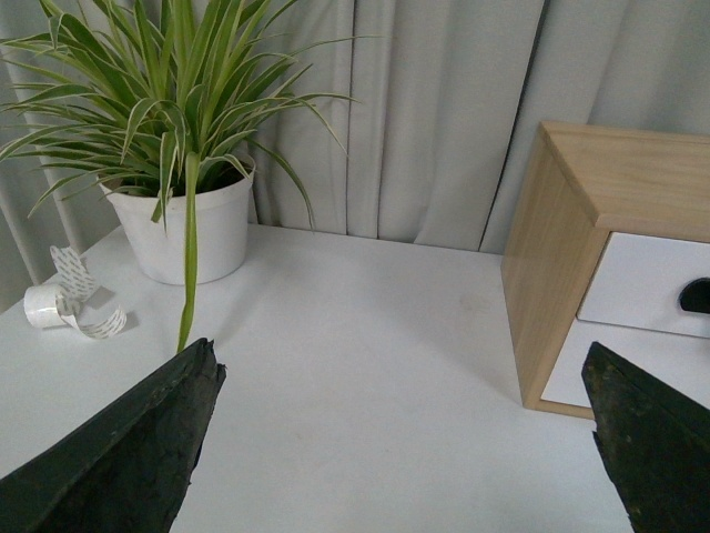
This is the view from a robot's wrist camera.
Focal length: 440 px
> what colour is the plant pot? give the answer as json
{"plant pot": "white"}
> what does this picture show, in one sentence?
it shows a white tabletop with a potted plant on the left and a small wooden drawer unit on the right, seen from between two dark gripper fingers.
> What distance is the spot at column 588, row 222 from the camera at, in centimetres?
32.6 cm
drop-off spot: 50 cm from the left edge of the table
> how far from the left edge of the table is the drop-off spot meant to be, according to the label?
the label puts the drop-off spot at 50 cm from the left edge of the table.
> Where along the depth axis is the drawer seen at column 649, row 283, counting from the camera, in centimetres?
32.5 cm
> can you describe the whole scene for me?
a leafy potted plant sits on a white surface, with a curled strip of white patterned material lying near it. on the right there's a wooden unit with white drawer fronts, and pale curtains hang behind everything. two dark gripper fingers reach in from the bottom corners.
